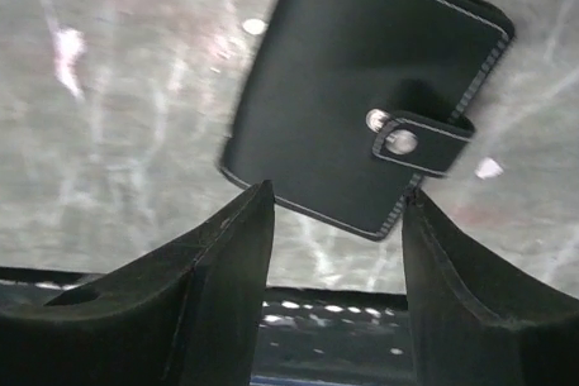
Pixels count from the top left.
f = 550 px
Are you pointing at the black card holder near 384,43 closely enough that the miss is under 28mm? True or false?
True.
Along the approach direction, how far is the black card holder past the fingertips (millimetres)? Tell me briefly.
Approximately 57mm.
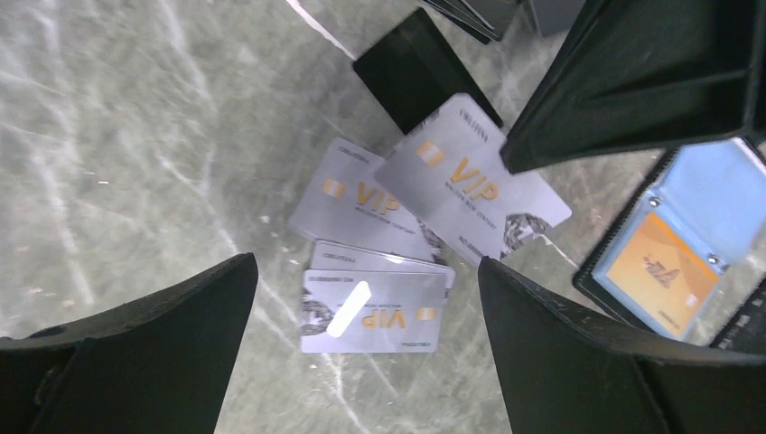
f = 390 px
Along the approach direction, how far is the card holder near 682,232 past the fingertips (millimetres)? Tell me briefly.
Approximately 84mm.
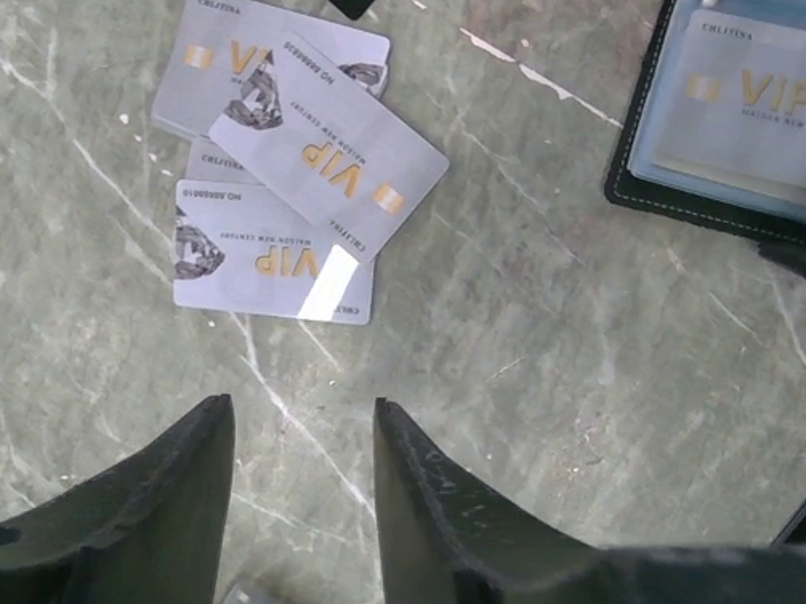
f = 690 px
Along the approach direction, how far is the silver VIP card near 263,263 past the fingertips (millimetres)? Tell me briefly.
Approximately 126mm.
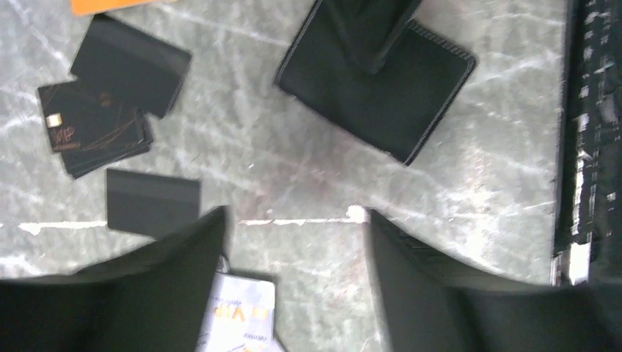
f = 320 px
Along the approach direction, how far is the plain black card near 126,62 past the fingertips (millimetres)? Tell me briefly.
Approximately 133mm.
